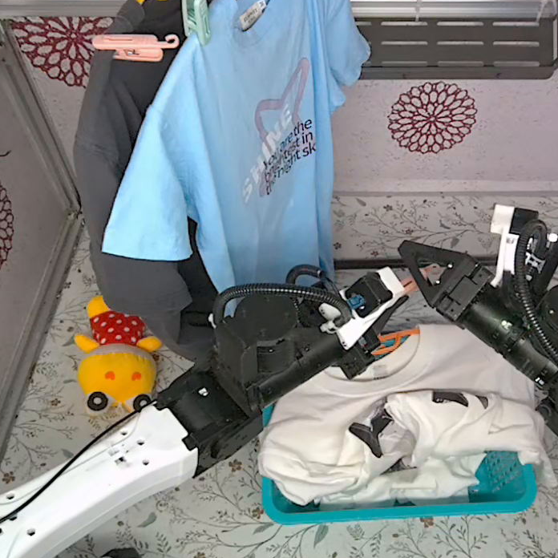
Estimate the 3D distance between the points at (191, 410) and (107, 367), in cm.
41.9
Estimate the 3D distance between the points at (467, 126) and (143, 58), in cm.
75.2
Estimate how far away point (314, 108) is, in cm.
82.6
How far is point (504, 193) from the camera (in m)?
1.25
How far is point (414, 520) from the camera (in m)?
0.83
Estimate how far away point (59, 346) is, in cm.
101.5
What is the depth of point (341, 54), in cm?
85.3
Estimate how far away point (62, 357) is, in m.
1.00
